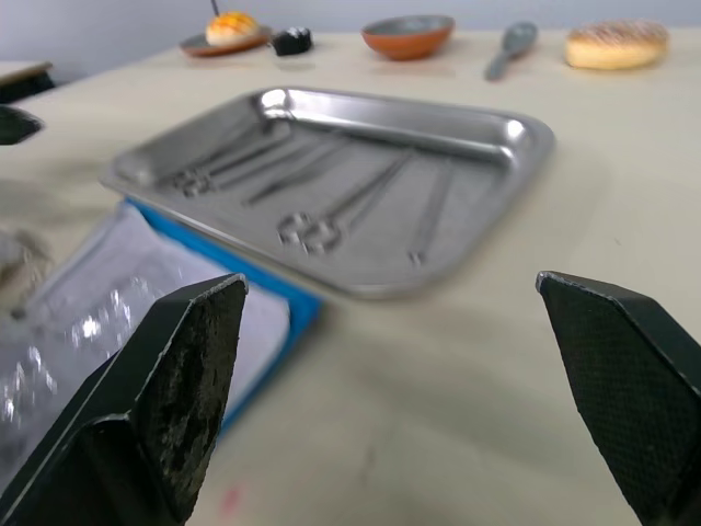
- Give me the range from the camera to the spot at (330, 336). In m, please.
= 0.193
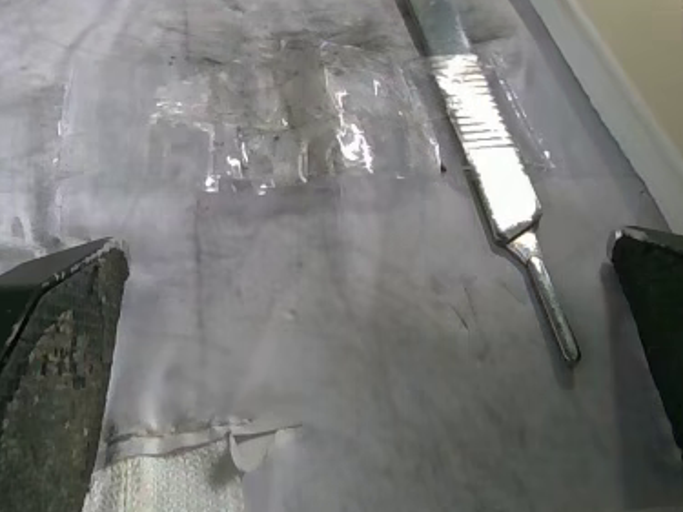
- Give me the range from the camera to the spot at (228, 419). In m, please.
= 0.087
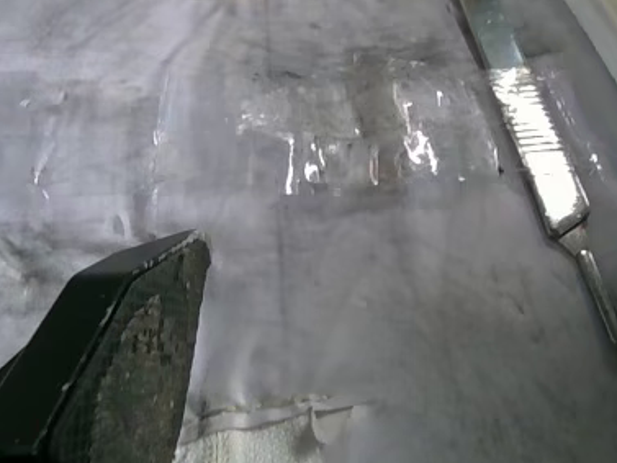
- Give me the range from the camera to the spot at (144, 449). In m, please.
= 0.074
